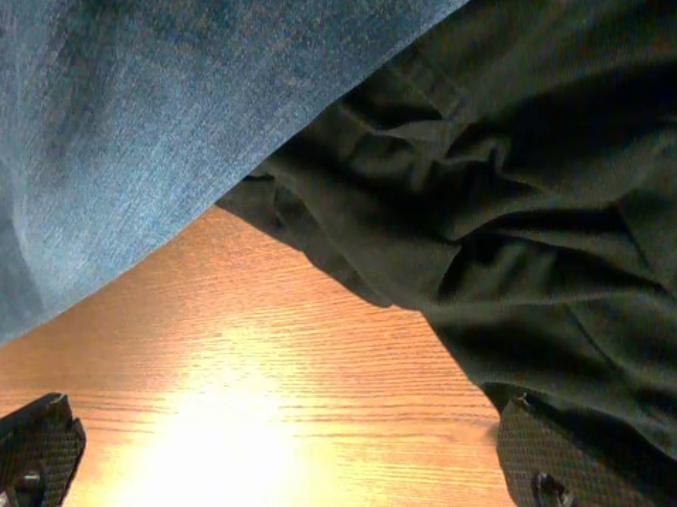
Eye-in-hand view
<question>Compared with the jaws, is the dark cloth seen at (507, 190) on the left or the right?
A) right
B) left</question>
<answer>A</answer>
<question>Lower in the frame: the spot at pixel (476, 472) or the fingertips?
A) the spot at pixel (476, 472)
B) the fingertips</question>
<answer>A</answer>
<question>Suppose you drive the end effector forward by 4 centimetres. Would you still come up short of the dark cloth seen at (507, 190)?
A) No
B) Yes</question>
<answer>B</answer>
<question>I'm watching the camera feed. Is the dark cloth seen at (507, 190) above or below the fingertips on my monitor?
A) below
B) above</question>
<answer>B</answer>
